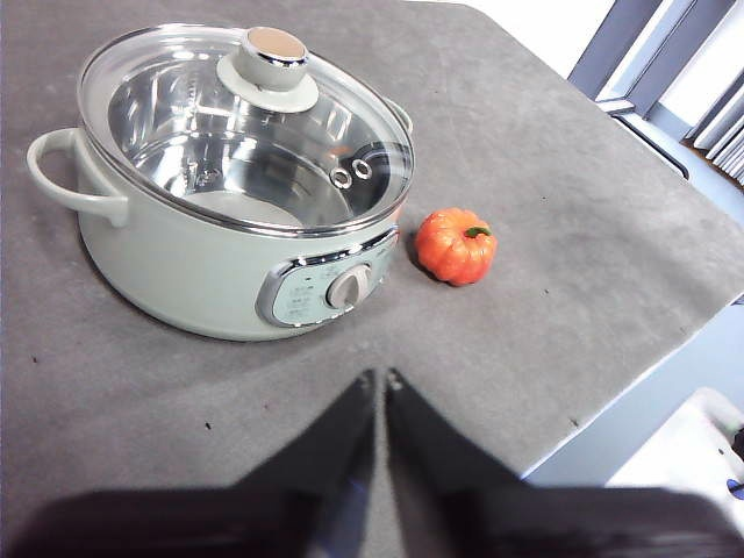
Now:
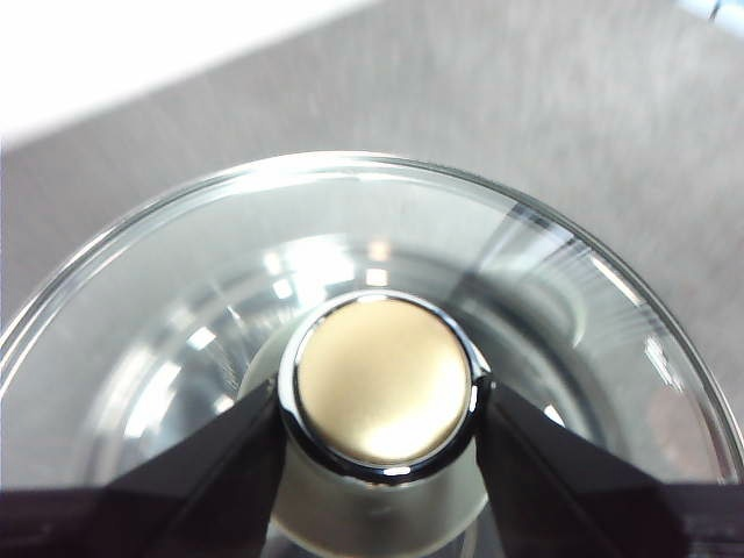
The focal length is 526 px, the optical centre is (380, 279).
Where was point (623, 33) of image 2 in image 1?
[509, 72]
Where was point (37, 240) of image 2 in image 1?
[39, 36]
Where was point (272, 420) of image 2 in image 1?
on the gripper
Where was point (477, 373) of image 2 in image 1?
moved
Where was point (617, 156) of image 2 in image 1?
[480, 131]
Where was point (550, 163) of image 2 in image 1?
[433, 120]
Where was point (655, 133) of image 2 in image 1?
[509, 128]
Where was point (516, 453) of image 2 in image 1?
on the gripper
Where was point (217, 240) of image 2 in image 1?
out of view
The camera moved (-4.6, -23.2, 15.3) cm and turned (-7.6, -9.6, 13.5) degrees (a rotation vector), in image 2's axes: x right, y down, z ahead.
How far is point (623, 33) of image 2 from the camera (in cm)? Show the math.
In image 1: (509, 72)
Lens distortion: small
Without the rotation = (509, 72) rotated by (7.6, 9.6, -13.5) degrees = (551, -66)
Parallax in y = -66 - 33 = -99 px
Pixels from centre = -66 - 279 = -345 px
Depth = (focal length * move down - pixels from centre * move ahead) / parallax = (526 * (-23.2) - (-345) * 15.3) / (-99) = (-12203.2 - (-5278.5)) / (-99) = -6924.7 / (-99) = 69.9 cm
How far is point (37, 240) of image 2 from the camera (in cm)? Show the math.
In image 1: (39, 36)
Lens distortion: small
Without the rotation = (39, 36) rotated by (7.6, 9.6, -13.5) degrees = (85, 51)
Parallax in y = 51 - 240 = -189 px
Pixels from centre = 51 - 279 = -228 px
Depth = (focal length * move down - pixels from centre * move ahead) / parallax = (526 * (-23.2) - (-228) * 15.3) / (-189) = (-12203.2 - (-3488.4)) / (-189) = -8714.8 / (-189) = 46.1 cm
